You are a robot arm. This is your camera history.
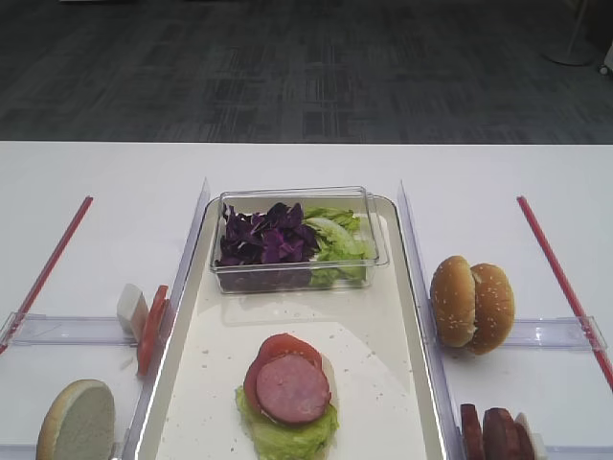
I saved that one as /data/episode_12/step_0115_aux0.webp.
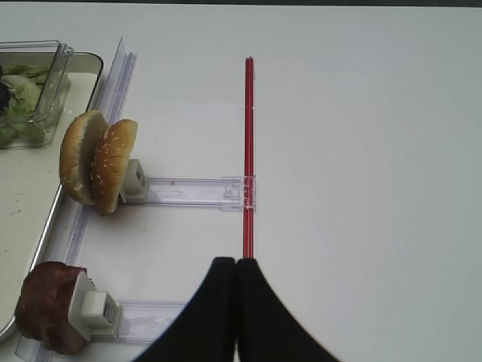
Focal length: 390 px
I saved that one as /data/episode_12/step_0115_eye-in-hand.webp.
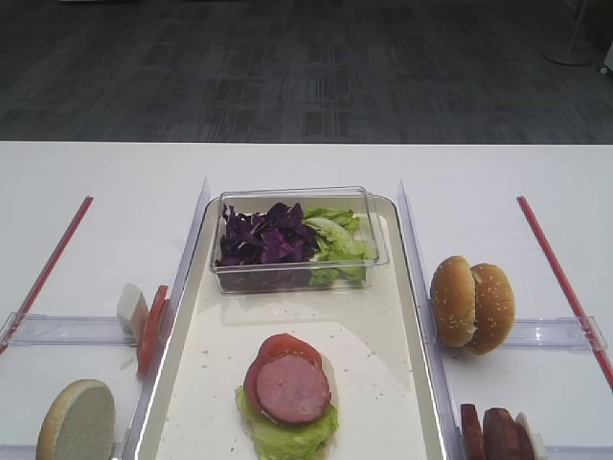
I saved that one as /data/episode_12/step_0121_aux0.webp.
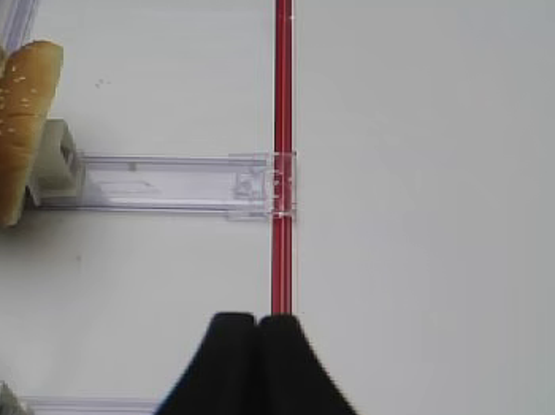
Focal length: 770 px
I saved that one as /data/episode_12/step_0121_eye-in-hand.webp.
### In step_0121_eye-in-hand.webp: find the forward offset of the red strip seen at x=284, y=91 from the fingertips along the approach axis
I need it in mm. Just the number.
334

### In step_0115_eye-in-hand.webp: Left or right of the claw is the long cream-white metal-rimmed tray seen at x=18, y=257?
left

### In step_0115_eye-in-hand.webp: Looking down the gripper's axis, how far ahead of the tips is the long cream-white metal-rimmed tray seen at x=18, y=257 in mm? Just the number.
216

